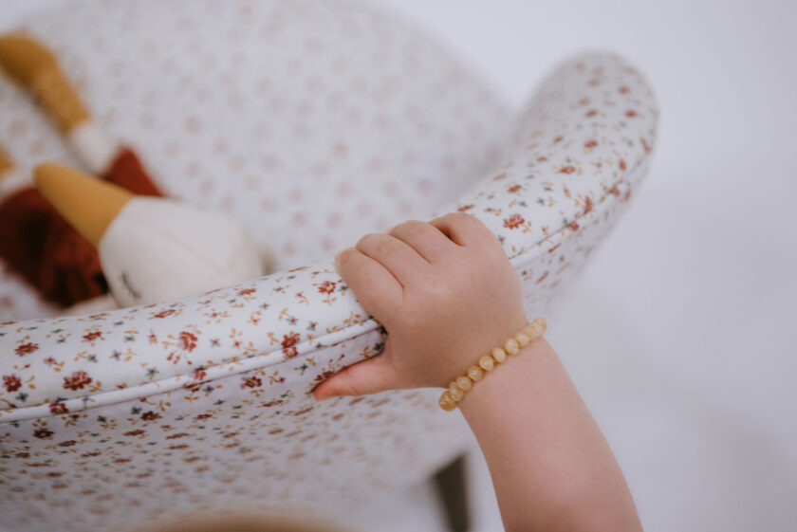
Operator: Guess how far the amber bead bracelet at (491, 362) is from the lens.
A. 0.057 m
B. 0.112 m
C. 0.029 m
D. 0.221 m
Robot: D. 0.221 m
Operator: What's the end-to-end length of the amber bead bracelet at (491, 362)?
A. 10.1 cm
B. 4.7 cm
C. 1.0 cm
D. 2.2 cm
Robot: B. 4.7 cm
